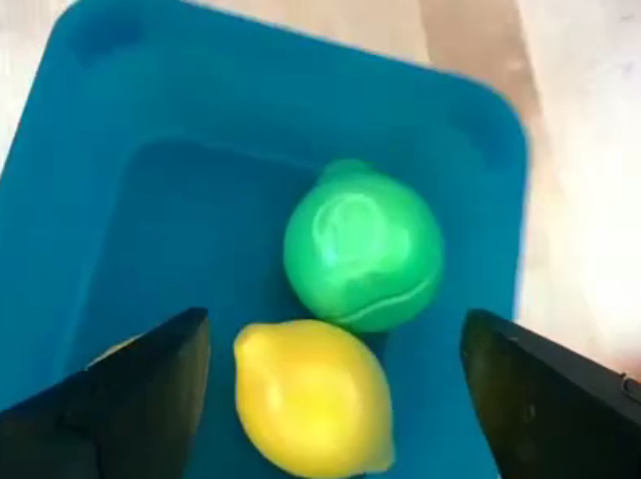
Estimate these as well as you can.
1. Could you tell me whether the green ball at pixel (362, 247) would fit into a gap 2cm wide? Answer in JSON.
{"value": false}
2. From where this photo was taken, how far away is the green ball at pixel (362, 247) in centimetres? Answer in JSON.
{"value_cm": 14.6}
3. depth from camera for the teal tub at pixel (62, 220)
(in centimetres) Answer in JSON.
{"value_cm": 14.7}
